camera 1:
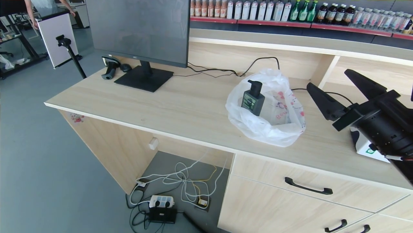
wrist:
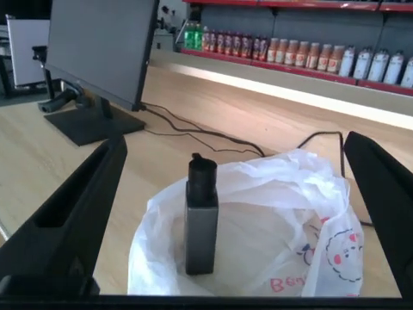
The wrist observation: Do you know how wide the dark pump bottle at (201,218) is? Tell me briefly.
Maybe 1.3 inches.
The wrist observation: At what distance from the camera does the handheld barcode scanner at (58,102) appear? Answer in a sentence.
The handheld barcode scanner at (58,102) sits about 30.9 inches away.
